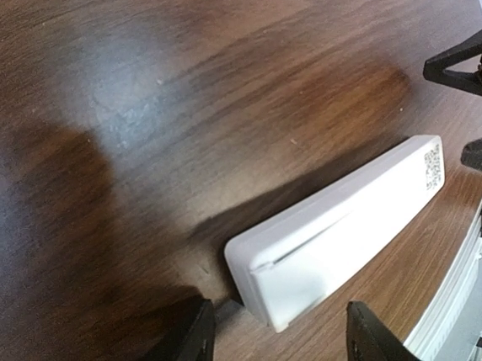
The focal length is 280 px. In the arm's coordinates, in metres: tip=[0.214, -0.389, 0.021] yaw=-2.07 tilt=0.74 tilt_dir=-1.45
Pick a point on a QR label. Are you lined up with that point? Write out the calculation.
QR label: at (433, 169)
Where the gripper would land if lowered vertically: (279, 314)
Offset right in the image ≈ 0.111 m
Offset up in the image ≈ 0.051 m
Image right, in the arm's axes = (cos(yaw), sin(yaw)) = (cos(-2.07), sin(-2.07)) = (-0.479, -0.878)
Image up, in the arm's axes = (-sin(yaw), cos(yaw)) = (0.878, -0.479)
Move = offset right × image right + offset up × image up = 0.111 × (-0.479, -0.878) + 0.051 × (0.878, -0.479) = (-0.008, -0.122) m
New position = tip + move = (0.214, -0.389) + (-0.008, -0.122) = (0.206, -0.511) m
Distance to move = √((-0.008)² + (-0.122)²) = 0.122 m
Lined up (within 0.02 m)? 0.122 ≥ 0.02, so no
